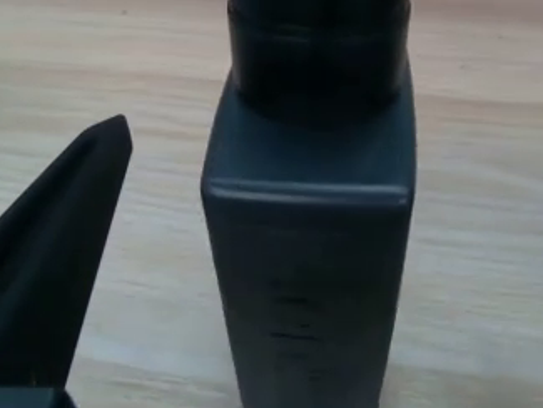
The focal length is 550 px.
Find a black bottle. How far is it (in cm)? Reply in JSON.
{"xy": [309, 168], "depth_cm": 8.3}
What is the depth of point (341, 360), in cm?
10.7
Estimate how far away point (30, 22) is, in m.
0.33
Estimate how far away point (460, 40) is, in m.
0.30
